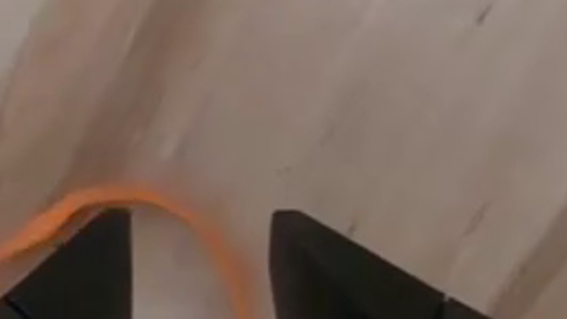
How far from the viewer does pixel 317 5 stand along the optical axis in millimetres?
121

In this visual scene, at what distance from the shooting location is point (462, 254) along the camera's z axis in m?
0.129

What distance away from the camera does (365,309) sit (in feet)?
0.250

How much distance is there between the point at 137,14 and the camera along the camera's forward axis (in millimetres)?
117

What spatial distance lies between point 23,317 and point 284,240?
0.040 metres

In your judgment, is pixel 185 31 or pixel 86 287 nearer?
pixel 86 287

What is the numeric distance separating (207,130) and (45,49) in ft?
0.102

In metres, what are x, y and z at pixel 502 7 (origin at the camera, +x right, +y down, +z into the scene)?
(0.035, -0.025, 0.124)

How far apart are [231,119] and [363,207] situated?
1.06 inches

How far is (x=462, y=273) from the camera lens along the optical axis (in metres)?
0.129

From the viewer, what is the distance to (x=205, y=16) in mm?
119

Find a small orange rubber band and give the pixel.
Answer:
(179, 216)

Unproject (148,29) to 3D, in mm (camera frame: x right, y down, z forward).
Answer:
(-23, -22, 118)

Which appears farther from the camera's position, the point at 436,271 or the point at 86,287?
the point at 436,271

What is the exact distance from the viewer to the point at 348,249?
0.093m

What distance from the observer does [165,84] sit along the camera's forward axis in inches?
4.70
